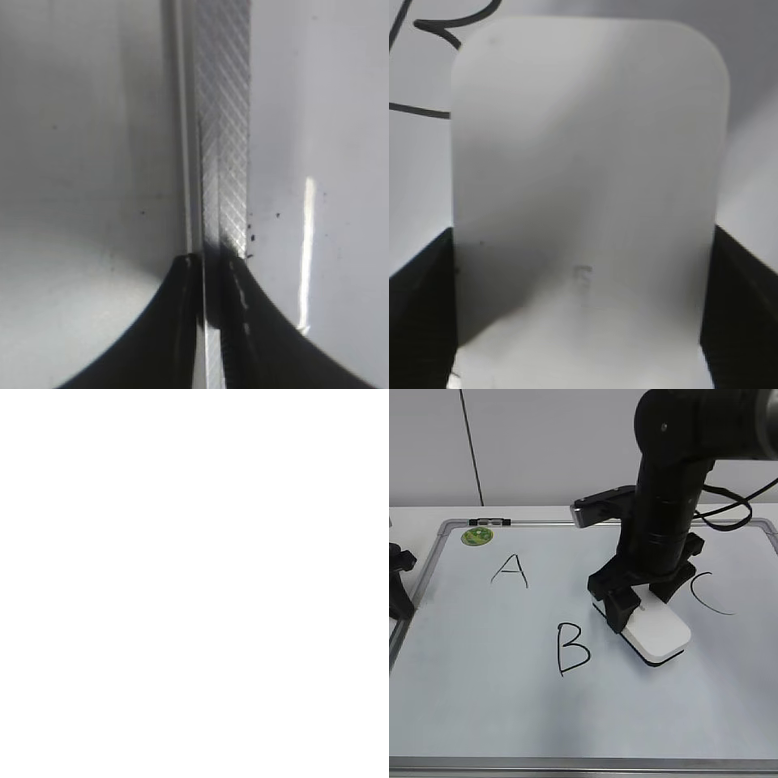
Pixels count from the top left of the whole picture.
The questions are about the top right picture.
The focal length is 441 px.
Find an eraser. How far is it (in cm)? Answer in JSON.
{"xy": [590, 141], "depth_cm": 10.0}
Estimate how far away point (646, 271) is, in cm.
10.6
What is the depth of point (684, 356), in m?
0.111
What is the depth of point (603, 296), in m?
0.107
